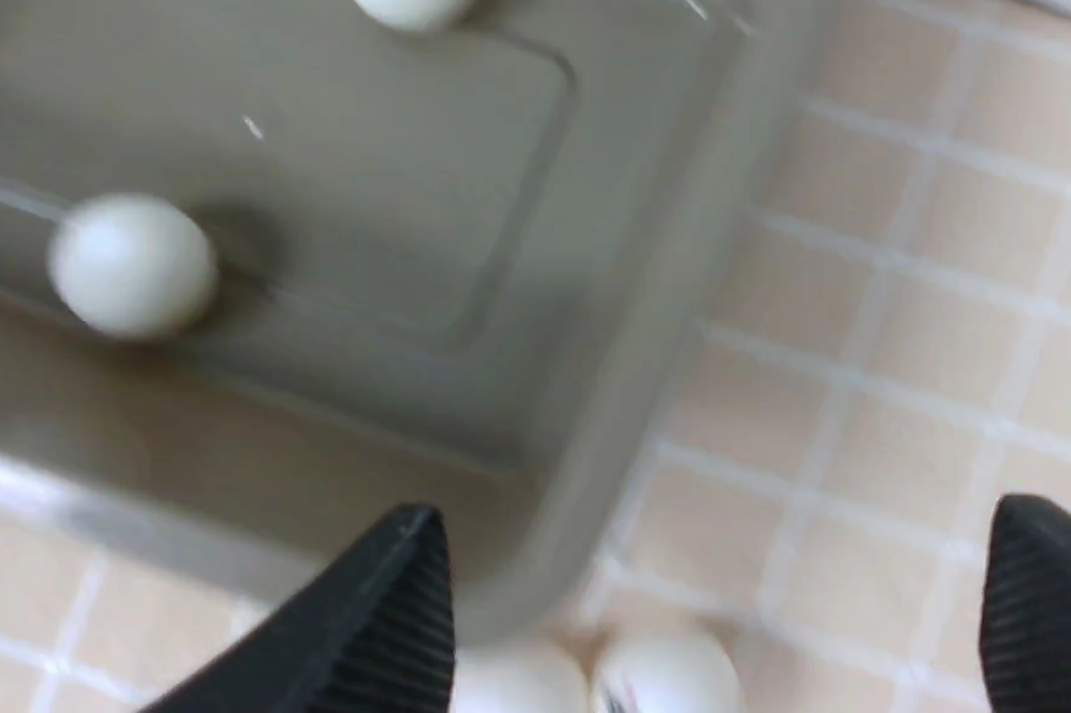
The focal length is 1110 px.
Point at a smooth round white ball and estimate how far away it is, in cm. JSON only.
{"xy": [131, 255], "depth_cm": 29.8}
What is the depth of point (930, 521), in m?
0.330
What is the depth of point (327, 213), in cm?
34.2
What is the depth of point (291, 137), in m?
0.345
